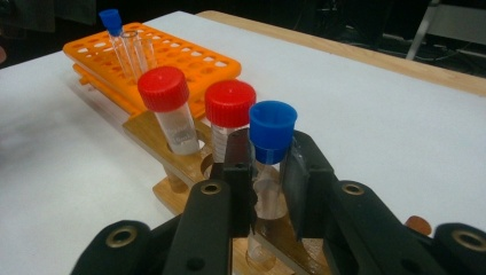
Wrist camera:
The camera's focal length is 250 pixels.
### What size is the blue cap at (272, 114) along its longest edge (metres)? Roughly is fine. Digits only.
0.02

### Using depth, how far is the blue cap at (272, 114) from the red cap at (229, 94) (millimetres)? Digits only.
27

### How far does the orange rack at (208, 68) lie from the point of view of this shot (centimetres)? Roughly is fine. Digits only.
29

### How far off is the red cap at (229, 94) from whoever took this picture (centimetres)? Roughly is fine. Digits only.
10

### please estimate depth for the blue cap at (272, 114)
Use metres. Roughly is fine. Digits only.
0.08

